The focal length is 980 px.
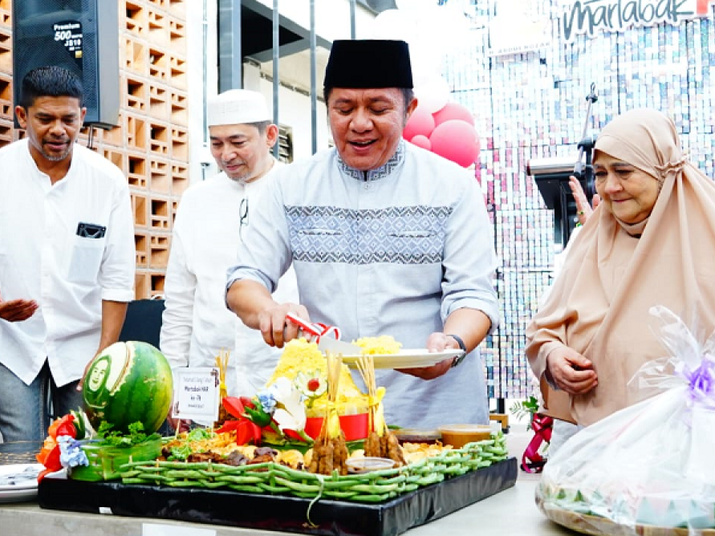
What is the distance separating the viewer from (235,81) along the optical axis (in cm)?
770

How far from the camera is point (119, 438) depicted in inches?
61.6

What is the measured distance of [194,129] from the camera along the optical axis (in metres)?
7.72

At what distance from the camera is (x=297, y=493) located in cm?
135

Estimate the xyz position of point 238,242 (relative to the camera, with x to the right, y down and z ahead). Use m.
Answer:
(-0.42, -0.09, 3.45)

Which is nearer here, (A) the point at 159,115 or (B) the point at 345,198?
(B) the point at 345,198

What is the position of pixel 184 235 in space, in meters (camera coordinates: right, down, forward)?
(-0.62, -0.12, 3.50)

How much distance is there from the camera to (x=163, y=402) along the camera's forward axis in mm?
1647

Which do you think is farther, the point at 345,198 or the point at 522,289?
the point at 522,289

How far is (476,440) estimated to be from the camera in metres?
1.70

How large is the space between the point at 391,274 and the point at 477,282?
21cm

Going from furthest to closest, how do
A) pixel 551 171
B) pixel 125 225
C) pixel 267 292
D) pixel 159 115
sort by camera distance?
pixel 159 115 > pixel 551 171 > pixel 125 225 > pixel 267 292

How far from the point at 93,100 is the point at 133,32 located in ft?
7.03

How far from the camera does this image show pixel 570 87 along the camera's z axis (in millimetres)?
6294

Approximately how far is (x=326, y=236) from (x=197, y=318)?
47.5 inches

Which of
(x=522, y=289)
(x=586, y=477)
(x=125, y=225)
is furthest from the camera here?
(x=522, y=289)

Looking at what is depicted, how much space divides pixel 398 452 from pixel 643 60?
5.24 meters

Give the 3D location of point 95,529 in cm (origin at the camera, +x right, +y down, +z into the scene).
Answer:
(-39, 39, 146)

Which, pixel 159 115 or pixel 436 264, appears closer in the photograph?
pixel 436 264

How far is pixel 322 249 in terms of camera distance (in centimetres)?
237

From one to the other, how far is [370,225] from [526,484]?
2.63ft

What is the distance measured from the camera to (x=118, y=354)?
1.63 metres

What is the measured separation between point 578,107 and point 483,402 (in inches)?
166
